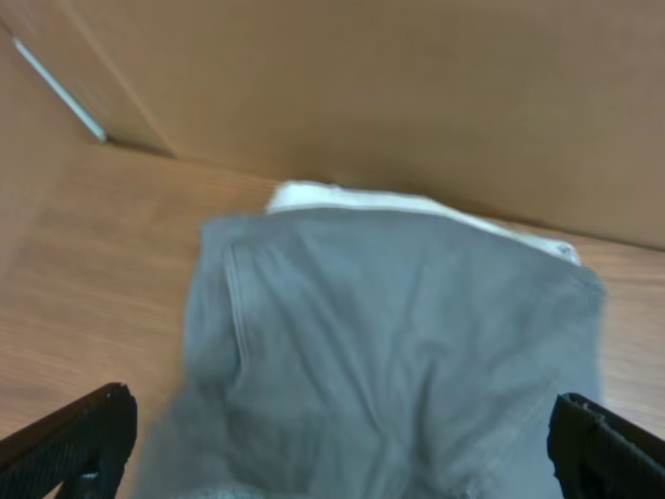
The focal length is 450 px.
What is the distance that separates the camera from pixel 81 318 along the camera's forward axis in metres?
0.430

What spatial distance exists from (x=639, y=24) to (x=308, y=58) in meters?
0.191

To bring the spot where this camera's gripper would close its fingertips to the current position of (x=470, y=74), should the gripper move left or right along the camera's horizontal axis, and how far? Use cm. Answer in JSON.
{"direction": "right", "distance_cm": 8.5}

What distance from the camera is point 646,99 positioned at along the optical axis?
261 millimetres

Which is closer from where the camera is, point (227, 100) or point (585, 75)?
point (585, 75)

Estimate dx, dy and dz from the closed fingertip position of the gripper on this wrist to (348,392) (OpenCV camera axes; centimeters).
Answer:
(1.0, 6.7, 22.1)

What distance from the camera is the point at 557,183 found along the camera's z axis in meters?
0.356

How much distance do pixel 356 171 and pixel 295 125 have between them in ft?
0.241

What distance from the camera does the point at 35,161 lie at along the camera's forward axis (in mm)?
461

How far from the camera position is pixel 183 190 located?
47.8 cm

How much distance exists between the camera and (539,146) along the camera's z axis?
323 millimetres

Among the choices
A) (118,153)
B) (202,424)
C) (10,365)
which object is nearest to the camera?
(202,424)

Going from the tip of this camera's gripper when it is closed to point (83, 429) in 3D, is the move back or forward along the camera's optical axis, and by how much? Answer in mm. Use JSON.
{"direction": "back", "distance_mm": 17}

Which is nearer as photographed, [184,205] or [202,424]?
[202,424]

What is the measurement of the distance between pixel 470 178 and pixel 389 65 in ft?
0.440

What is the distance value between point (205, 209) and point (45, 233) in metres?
0.170

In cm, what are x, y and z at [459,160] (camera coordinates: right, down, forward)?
(10.3, -7.3, 36.3)

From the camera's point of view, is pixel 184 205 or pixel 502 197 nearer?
pixel 502 197

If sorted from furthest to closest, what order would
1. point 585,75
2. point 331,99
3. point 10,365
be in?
point 10,365
point 331,99
point 585,75

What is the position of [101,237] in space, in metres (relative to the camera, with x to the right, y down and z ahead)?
(-0.236, -0.012, 0.465)

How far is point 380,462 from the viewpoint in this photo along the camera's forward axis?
0.301 metres

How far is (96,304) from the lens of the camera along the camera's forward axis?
43.5 centimetres

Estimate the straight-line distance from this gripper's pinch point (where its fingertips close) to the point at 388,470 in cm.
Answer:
23.7

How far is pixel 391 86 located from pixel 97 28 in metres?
0.221

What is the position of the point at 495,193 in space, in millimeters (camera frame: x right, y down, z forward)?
(144, -50, 393)

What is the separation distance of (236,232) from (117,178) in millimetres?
218

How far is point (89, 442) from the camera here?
0.262 feet
